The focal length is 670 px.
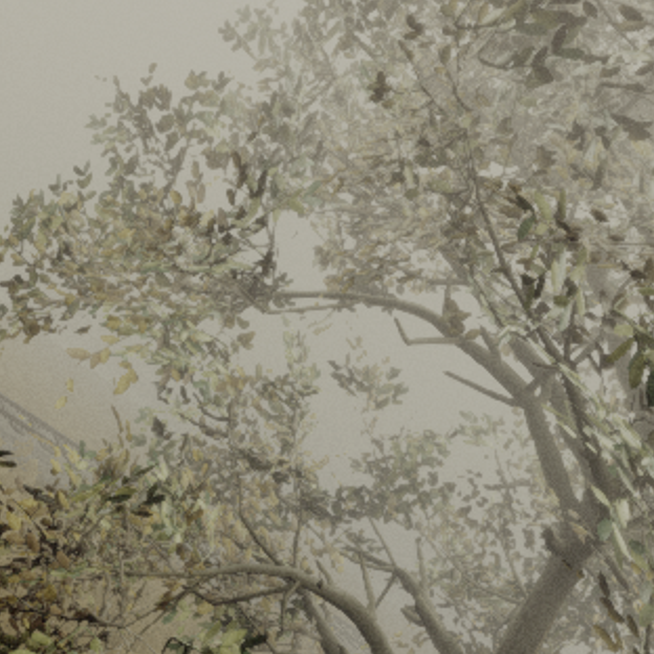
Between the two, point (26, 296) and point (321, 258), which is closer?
point (26, 296)

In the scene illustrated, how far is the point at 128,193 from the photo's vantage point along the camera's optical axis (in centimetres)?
826

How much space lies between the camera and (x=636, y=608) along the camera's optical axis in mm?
7449

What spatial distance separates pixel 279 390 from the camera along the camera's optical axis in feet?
28.5

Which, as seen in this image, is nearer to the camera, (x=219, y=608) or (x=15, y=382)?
(x=219, y=608)

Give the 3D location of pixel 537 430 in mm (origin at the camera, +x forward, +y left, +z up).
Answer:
(8638, -2420, -1142)

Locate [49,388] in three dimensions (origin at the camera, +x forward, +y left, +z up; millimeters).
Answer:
(29792, 12751, -2708)

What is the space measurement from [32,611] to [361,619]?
12.2 feet

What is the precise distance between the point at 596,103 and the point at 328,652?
715 centimetres

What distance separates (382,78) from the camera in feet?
15.4

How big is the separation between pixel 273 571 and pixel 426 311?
3.47 m

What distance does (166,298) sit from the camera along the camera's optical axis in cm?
597

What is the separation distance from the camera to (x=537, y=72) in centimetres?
501

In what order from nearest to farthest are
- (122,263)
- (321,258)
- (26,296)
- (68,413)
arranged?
(26,296) → (122,263) → (321,258) → (68,413)

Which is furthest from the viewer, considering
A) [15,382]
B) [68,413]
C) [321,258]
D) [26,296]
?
[68,413]

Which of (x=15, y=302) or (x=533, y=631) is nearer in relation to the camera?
(x=15, y=302)

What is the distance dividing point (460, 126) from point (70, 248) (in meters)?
4.23

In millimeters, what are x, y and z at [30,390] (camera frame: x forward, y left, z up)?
(25849, 11845, -2448)

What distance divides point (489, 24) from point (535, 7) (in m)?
0.31

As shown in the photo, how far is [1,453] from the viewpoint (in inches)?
197

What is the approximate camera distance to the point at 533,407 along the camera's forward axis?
8.54m
